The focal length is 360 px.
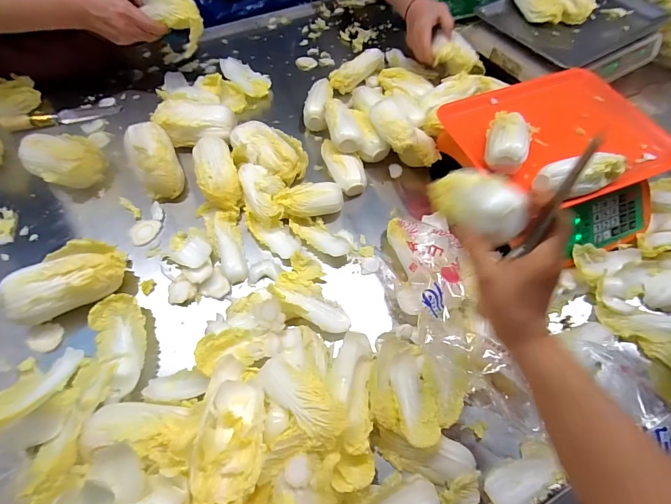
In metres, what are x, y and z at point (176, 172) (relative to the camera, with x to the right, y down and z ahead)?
(-0.263, -0.132, 0.596)

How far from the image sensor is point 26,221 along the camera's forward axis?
1.943 ft

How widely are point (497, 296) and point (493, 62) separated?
60.8cm

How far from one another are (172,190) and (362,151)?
32.6 centimetres

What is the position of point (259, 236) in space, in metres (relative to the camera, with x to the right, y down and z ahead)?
(-0.121, -0.024, 0.576)

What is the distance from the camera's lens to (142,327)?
48.2cm

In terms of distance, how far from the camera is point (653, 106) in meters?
0.817

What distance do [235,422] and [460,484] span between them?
257 mm

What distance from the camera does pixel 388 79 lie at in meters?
0.741

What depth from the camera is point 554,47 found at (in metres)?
0.728

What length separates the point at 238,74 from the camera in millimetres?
760

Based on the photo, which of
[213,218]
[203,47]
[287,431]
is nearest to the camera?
[287,431]

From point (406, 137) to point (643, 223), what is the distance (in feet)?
1.245

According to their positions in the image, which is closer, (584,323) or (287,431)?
(287,431)

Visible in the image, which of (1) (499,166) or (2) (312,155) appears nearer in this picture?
(1) (499,166)

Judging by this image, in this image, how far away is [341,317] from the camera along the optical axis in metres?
0.507

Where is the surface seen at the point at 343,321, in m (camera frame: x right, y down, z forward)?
(0.011, 0.097, 0.503)

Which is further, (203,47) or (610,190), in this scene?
(203,47)

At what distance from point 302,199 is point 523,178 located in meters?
0.322

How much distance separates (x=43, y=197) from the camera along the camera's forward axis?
0.622 meters

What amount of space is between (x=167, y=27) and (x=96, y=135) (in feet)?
0.787

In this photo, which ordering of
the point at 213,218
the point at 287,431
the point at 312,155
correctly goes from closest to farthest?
the point at 287,431 → the point at 213,218 → the point at 312,155

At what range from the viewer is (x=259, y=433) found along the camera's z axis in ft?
1.248
